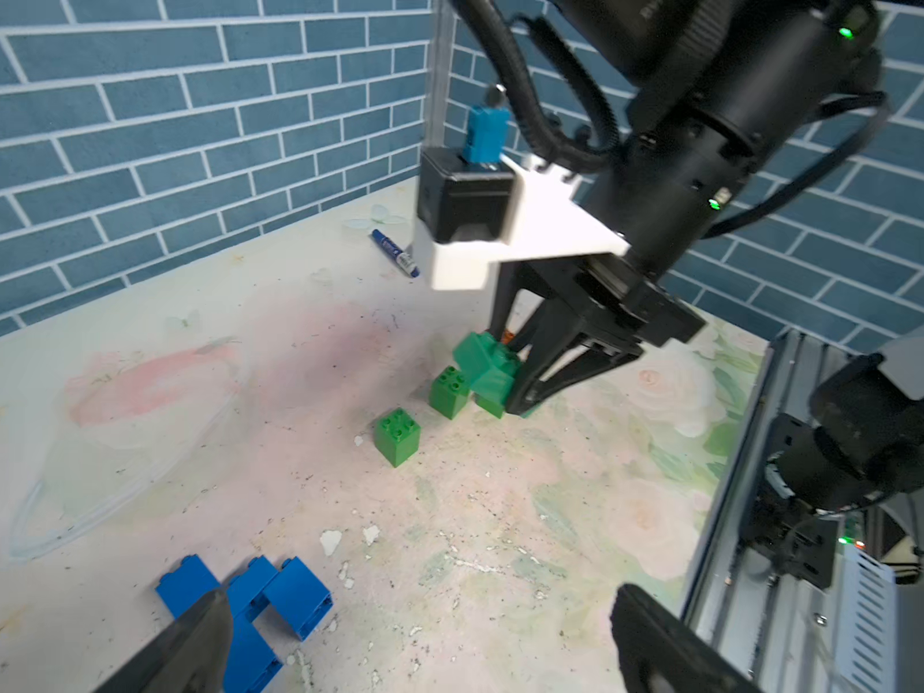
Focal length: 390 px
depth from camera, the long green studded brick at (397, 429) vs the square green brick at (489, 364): farther
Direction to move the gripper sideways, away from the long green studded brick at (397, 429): right.
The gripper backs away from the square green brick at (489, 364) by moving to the left.
